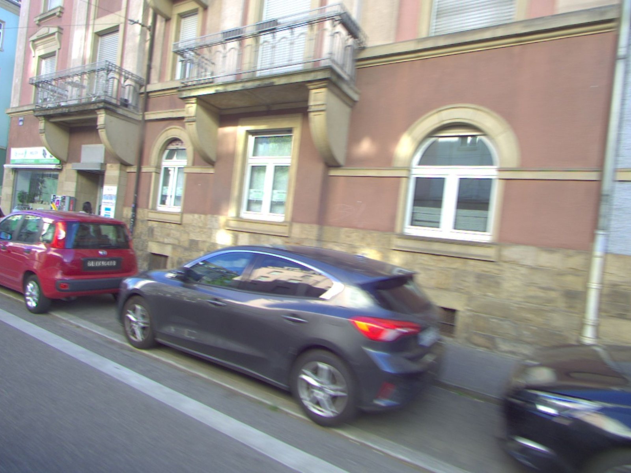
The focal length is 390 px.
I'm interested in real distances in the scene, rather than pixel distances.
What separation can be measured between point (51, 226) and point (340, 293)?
16.4 feet

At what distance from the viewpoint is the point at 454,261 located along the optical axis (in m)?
6.59

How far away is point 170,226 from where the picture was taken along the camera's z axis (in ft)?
34.1

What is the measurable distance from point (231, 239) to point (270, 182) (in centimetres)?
152

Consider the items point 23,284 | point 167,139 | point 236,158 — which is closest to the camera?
point 23,284

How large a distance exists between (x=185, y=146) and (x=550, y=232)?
28.0 feet

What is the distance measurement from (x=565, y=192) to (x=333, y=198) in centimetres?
394

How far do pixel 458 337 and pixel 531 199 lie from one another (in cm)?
239

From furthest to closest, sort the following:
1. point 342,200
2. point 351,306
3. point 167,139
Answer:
point 167,139, point 342,200, point 351,306

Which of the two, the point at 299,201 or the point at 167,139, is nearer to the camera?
the point at 299,201

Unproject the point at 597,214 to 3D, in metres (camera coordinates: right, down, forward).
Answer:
(4.10, -0.30, 5.72)

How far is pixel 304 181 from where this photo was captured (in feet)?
26.1

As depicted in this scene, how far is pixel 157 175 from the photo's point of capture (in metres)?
10.9

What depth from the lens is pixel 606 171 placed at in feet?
18.5

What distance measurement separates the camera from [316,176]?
7853 millimetres

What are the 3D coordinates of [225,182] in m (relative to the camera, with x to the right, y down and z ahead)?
(-2.10, -1.21, 9.12)

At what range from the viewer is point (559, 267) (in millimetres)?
5833

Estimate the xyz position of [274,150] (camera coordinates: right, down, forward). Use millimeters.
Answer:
(-957, -1905, 9037)

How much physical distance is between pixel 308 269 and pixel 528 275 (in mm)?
4113

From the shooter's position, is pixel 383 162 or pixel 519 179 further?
pixel 383 162

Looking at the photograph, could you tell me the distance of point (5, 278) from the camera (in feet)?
20.8

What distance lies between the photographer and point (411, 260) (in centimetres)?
696

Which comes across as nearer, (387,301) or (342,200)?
(387,301)
